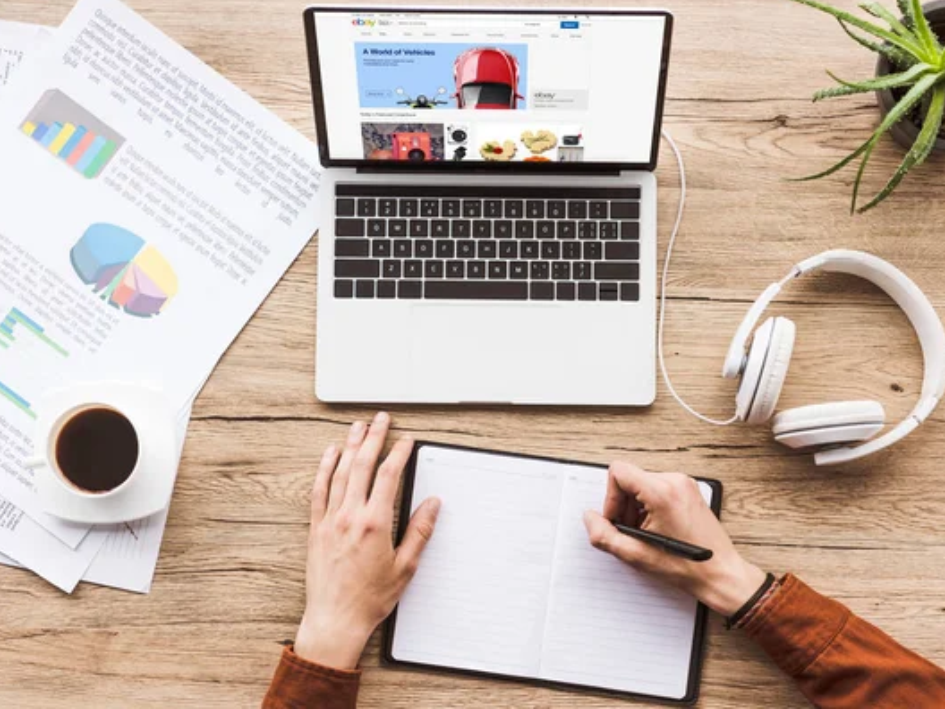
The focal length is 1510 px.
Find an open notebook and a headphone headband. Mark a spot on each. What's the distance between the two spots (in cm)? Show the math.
Open notebook: pixel (536, 580), depth ≈ 133.2 cm
Headphone headband: pixel (904, 301), depth ≈ 133.5 cm
Gap in the image plane ≈ 41.0 cm
Depth gap = 133.5 − 133.2 = 0.3 cm
Total distance = √(gap in the image plane² + depth gap²) = √(41.0² + 0.3²) = 41.0 cm
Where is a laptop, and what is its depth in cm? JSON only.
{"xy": [487, 203], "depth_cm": 134.6}
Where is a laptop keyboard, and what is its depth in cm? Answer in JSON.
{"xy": [489, 242], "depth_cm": 134.2}
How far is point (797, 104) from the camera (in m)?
1.37
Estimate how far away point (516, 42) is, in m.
1.25
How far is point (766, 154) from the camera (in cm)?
136.9
